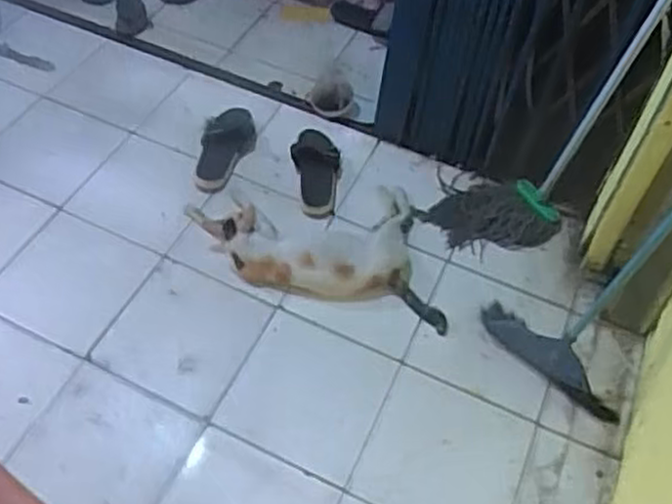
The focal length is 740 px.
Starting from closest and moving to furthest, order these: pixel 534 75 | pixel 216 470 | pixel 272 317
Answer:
pixel 216 470
pixel 272 317
pixel 534 75

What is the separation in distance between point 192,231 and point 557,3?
97.9 centimetres

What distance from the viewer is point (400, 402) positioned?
155.2 cm

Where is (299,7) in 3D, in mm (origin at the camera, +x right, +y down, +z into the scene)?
(-115, -770, 2272)

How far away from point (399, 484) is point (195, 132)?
3.240 ft

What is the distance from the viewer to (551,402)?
156.7cm

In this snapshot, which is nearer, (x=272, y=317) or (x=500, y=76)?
(x=272, y=317)

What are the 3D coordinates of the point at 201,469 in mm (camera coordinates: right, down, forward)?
(-255, 410, 1439)

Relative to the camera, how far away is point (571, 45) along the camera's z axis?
167.3 cm

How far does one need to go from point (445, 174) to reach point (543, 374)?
0.569 metres

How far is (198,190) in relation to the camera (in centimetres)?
176.9

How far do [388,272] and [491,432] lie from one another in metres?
0.392

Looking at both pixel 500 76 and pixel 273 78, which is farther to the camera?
pixel 273 78

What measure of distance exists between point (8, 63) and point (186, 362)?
3.368 ft

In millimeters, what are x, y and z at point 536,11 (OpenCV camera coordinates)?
(469, -562, 1695)

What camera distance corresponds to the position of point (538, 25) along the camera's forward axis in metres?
1.706

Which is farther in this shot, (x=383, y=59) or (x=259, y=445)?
(x=383, y=59)

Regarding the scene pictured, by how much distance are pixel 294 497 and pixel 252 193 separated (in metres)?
0.702

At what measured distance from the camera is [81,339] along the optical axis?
1.659 metres

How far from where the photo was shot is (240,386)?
1544 millimetres

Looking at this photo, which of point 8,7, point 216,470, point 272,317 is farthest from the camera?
point 8,7

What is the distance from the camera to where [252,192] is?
5.827ft

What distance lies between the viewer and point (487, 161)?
6.240 ft
